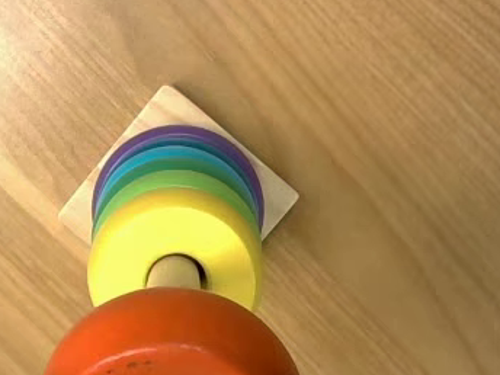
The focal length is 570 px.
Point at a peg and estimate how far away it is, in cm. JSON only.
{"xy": [176, 273], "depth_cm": 14.3}
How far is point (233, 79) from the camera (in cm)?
27.7
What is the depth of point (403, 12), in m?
0.269
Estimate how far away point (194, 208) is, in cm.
14.9
